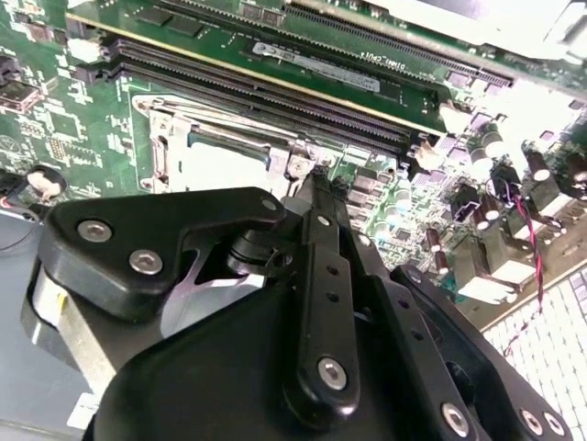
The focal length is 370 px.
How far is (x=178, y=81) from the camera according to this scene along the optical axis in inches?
6.29

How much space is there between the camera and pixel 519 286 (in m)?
0.185

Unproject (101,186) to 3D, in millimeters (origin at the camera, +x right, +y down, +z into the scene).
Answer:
(-119, -20, 227)

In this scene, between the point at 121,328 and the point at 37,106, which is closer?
the point at 121,328

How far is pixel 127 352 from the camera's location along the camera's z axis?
66 millimetres

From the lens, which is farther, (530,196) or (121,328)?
(530,196)

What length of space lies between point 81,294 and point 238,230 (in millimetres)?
44

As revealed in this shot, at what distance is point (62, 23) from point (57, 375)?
0.588 ft

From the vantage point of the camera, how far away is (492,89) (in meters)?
0.143

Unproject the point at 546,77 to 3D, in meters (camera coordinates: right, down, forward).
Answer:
(0.052, -0.029, 0.074)

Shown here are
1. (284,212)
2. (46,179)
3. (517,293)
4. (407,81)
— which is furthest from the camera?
(46,179)

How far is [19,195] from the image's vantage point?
0.804 feet

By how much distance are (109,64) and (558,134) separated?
19.3cm

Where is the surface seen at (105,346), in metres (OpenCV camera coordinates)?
(-0.033, 0.023, 0.064)

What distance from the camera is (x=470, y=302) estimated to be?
0.731ft

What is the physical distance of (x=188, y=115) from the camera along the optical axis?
172 millimetres

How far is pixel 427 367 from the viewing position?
2.88 inches

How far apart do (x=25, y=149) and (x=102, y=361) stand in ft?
0.678

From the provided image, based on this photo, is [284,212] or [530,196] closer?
[284,212]

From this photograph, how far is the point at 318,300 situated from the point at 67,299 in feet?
0.164

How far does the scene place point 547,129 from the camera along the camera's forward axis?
0.152 m

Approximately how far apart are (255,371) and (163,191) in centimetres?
16.9

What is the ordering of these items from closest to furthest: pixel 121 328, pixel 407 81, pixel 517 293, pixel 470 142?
pixel 121 328 < pixel 407 81 < pixel 470 142 < pixel 517 293
